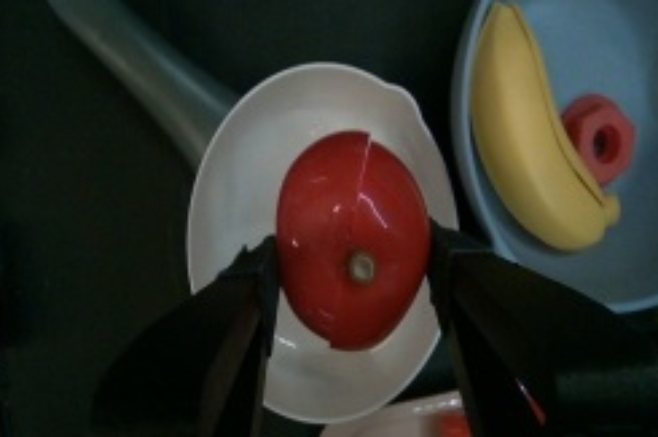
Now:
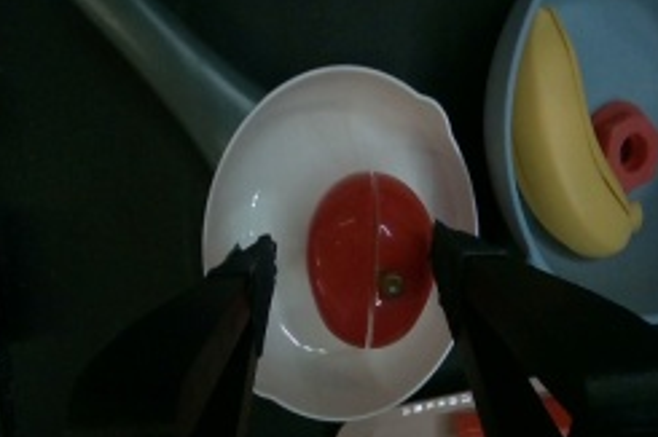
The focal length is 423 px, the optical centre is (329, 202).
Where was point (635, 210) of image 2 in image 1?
[611, 203]
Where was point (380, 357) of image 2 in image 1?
[363, 357]
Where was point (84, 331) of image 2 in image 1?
[78, 335]
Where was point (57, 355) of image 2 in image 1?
[54, 359]
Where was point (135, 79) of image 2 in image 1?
[126, 96]
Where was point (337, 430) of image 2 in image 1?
[318, 432]
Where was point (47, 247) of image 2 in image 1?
[45, 256]
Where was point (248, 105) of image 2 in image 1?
[226, 109]
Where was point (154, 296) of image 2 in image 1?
[143, 300]
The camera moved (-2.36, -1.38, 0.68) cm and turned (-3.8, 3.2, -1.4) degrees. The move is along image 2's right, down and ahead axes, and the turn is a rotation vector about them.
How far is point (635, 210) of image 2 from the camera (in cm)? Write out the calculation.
Match in image 1: (611, 203)
Lens distortion: small
Without the rotation = (611, 203) rotated by (3.8, -3.2, 1.4) degrees = (579, 182)
Disparity in x = 579 - 635 = -56 px
Pixels from centre = 579 - 329 = 250 px
Depth = (focal length * move right - pixels from centre * move ahead) / disparity = (423 * (-2.36) - 250 * 0.68) / (-56) = (-998.28 - 170) / (-56) = -1168.28 / (-56) = 20.9 cm
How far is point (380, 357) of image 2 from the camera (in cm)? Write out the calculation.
Match in image 1: (363, 357)
Lens distortion: small, but non-square pixels can throw off triangulation
Estimated depth ~ 21.4 cm
